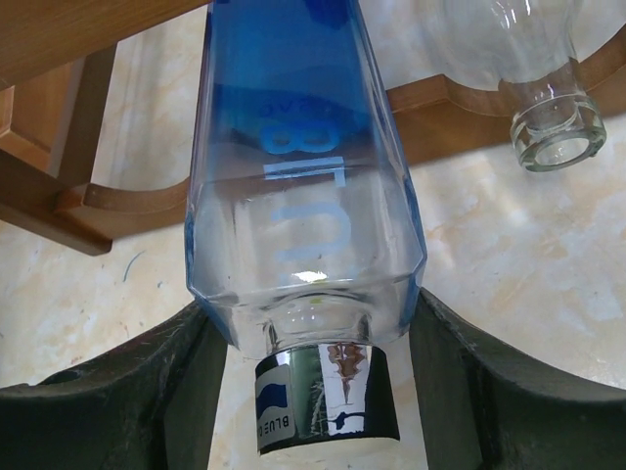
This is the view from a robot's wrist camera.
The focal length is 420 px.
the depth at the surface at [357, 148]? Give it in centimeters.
approx. 11.6 cm
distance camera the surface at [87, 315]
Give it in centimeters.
approx. 25.5 cm
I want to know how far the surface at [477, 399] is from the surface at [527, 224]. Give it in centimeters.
approx. 12.0 cm
